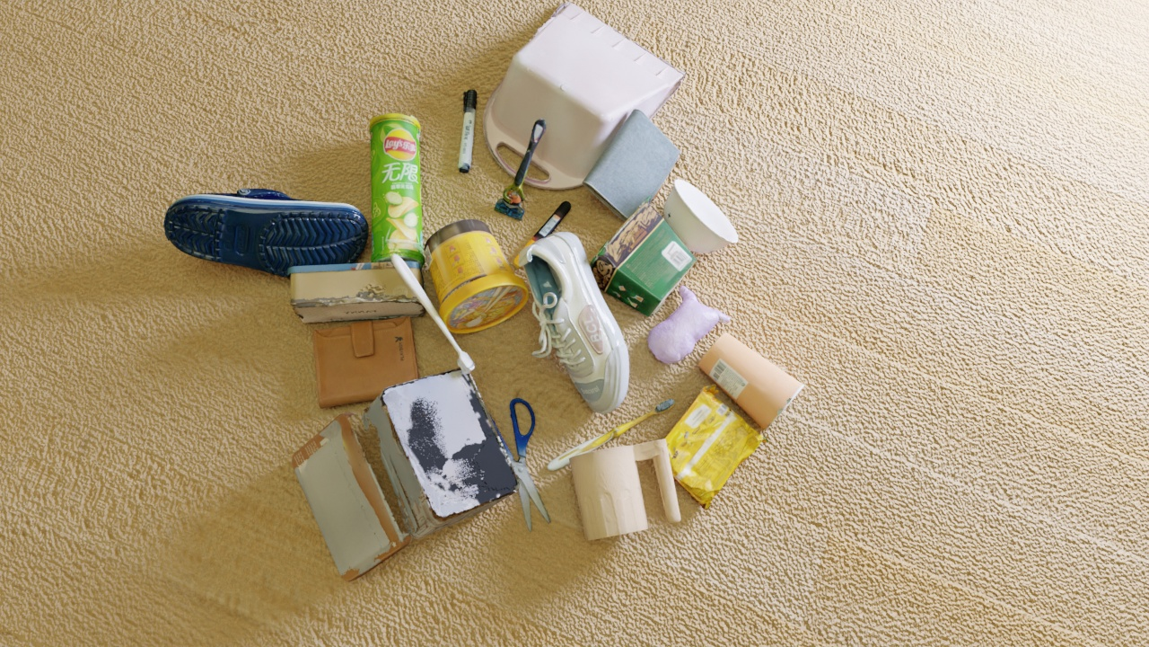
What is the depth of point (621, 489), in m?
0.98
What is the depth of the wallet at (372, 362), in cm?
108.4
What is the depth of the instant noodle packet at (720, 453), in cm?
106.4
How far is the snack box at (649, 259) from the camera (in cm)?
109.3
